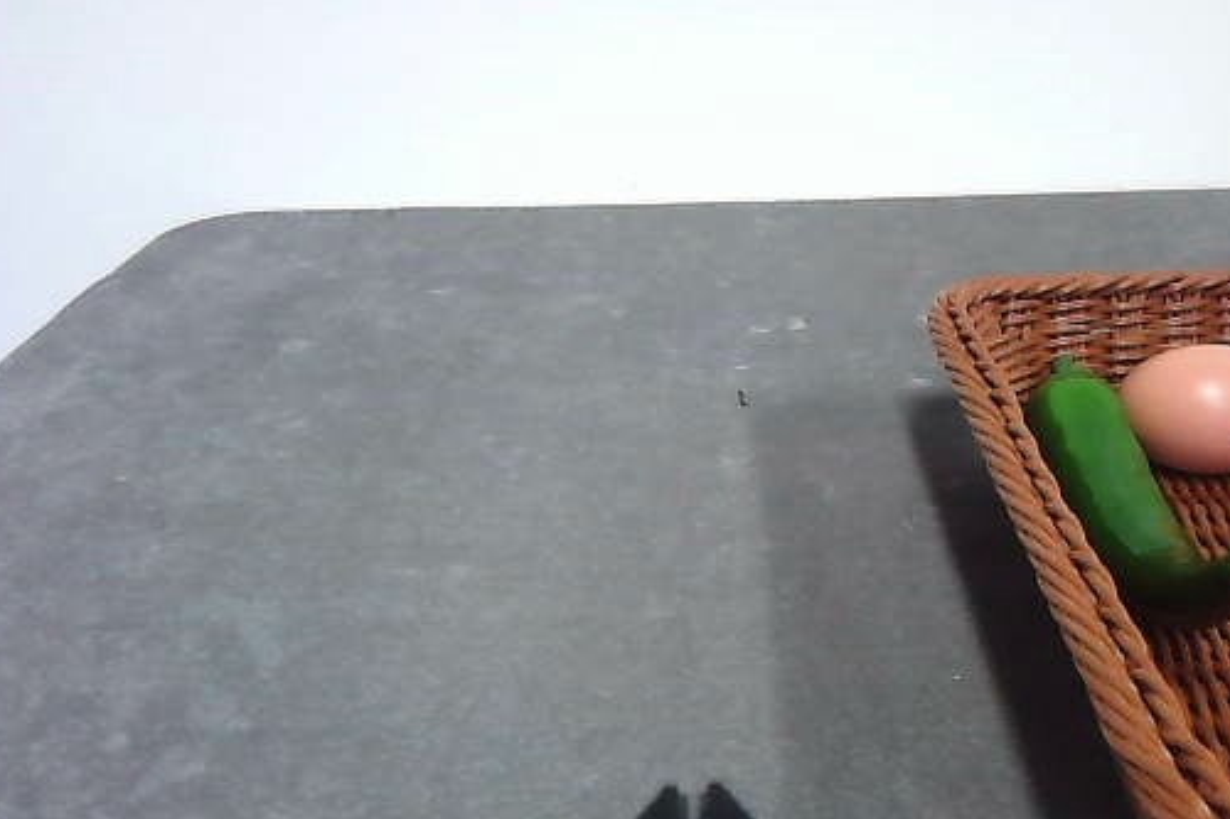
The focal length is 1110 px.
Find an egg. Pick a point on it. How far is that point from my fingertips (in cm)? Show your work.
Where the fingertips would meet: pixel (703, 815), depth ≈ 12.3 cm
Egg: pixel (1214, 409), depth ≈ 36.2 cm
Forward = object depth − fingertip depth = 36.2 − 12.3 = 23.9 cm
Right of the fingertips ≈ 16.6 cm
Down from the fingertips ≈ -7.4 cm
Straight-line distance = √(forward² + right² + down²) = √(23.9² + 16.6² + (-7.4)²) = 30.0 cm
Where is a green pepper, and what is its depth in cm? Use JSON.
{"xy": [1132, 493], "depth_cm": 32.6}
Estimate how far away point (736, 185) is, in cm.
69.7
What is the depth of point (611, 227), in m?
0.667
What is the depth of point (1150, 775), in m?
0.200
